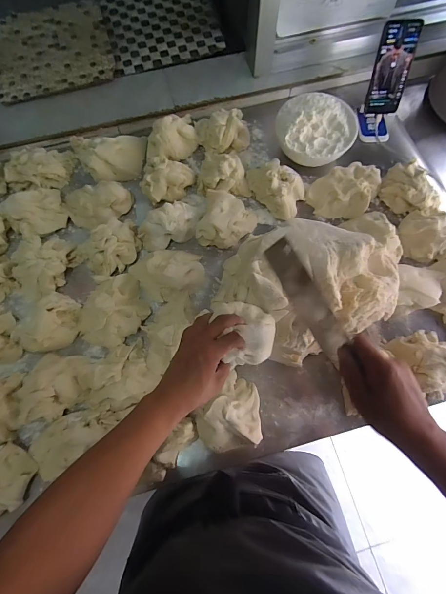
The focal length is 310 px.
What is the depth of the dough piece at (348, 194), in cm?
69.3
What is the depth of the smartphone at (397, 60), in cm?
66.9
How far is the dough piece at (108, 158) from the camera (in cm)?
72.8
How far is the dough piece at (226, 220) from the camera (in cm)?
67.6
